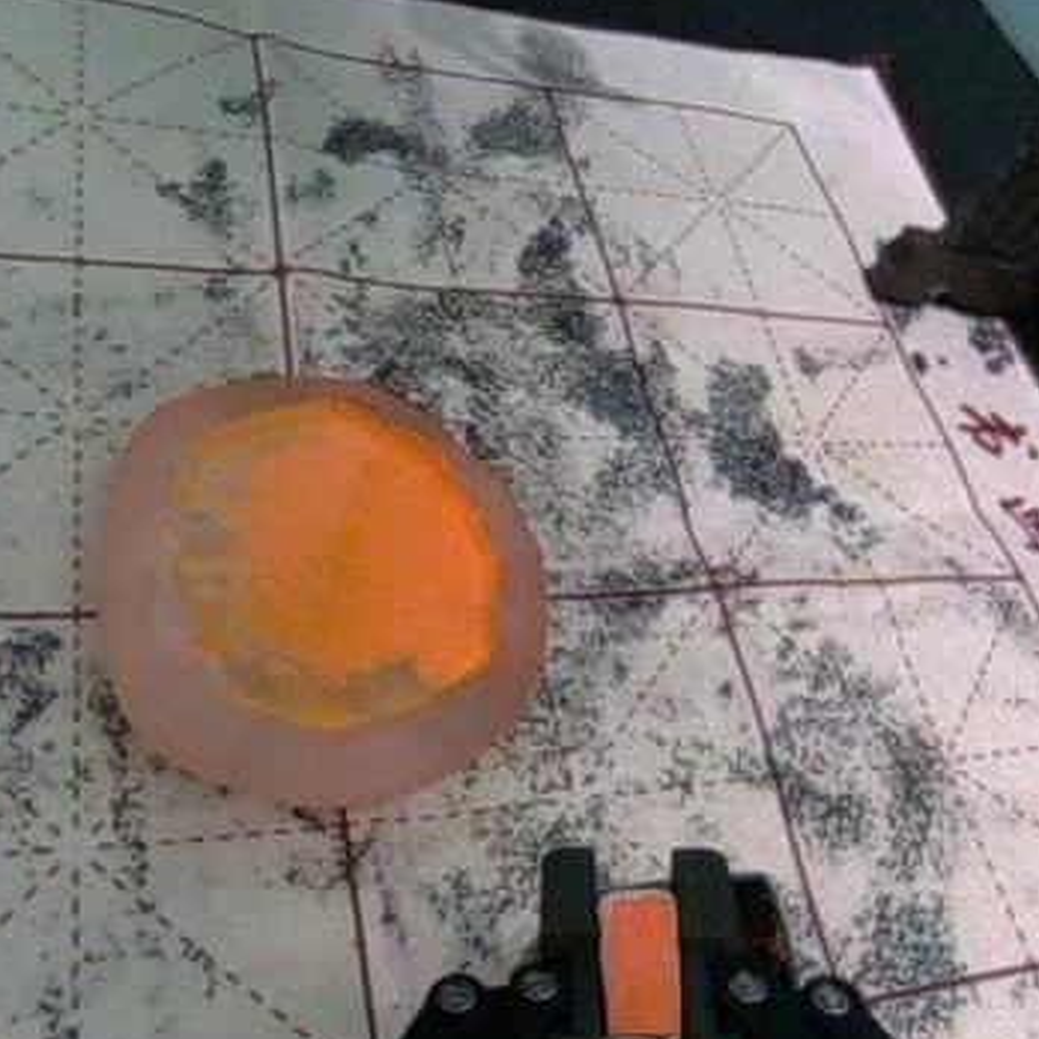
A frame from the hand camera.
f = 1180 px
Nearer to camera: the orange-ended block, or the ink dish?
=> the orange-ended block
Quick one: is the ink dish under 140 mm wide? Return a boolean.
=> true
